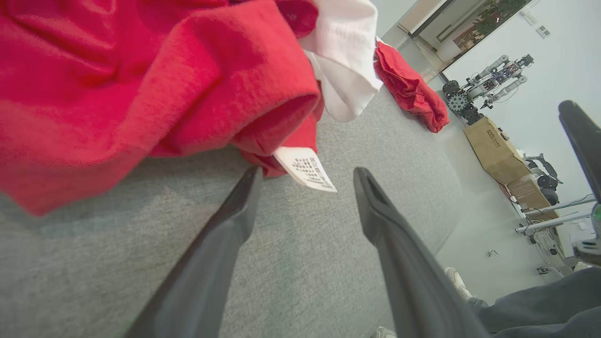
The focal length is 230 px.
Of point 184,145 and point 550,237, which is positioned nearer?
point 184,145

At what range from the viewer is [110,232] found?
82 mm

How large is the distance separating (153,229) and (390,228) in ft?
0.302

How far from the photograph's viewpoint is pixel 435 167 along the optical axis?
35.1 centimetres

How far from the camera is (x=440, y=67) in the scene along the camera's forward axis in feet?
11.587

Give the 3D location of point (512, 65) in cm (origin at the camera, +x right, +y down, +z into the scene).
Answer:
(230.0, -104.6, 238.0)

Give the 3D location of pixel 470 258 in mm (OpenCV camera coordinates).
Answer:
(805, 459, 1057)

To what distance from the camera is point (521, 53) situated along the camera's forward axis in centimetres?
262.5

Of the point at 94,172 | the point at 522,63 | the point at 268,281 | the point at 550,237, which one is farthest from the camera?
the point at 522,63

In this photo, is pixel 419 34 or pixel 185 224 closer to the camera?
pixel 185 224

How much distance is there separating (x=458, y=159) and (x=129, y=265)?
2.159m

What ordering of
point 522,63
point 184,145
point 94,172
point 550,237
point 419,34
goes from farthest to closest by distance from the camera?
point 419,34
point 522,63
point 550,237
point 184,145
point 94,172

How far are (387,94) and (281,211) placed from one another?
0.971 ft

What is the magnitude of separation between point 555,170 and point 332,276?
3711 mm

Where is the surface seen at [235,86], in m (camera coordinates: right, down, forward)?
(-0.022, -0.026, 0.077)

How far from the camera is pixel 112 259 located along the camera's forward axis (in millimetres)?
80

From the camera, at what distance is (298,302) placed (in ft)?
0.406

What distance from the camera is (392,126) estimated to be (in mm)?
306

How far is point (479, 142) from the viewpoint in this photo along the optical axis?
2.177m

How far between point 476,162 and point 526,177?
1.702 ft

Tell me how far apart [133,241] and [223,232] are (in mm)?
42

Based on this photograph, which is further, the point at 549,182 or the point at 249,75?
the point at 549,182

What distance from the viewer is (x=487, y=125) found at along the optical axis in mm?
2169
